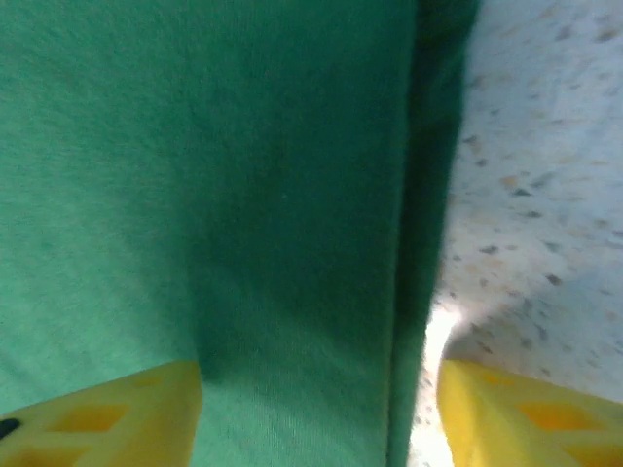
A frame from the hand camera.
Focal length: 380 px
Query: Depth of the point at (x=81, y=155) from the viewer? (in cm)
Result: 9.4cm
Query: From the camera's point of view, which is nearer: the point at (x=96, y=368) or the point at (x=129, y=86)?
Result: the point at (x=129, y=86)
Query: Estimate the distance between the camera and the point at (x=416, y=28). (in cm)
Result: 6.6cm
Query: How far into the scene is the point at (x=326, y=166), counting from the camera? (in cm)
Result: 7.9cm
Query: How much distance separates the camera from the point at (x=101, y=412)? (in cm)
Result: 7.2cm
